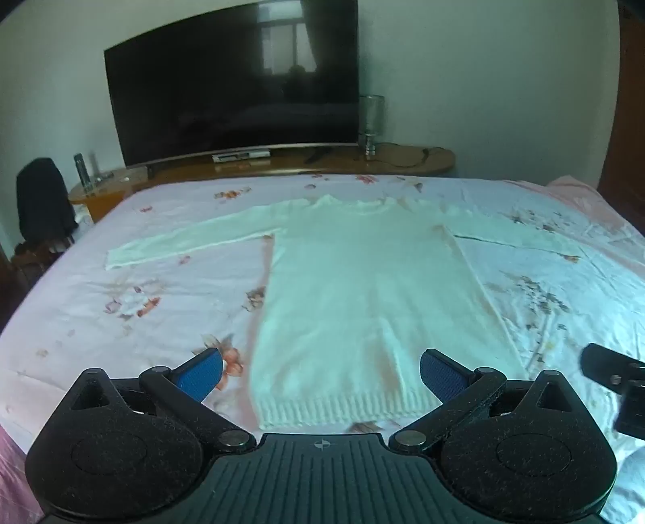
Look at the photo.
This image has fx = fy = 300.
Is the spot at x=558, y=181 in excess of 1.6 m from the lens? Return a boolean. false
Compare the spot at x=173, y=234 with the spot at x=488, y=151: which one is closer to the camera? the spot at x=173, y=234
In this photo, does the spot at x=415, y=366 lie less than 0.2 m from the point the shot was taken from? Return a boolean. false
